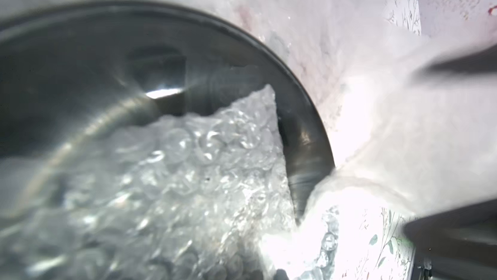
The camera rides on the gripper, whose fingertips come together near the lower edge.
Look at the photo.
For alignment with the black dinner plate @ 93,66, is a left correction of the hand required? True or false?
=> true
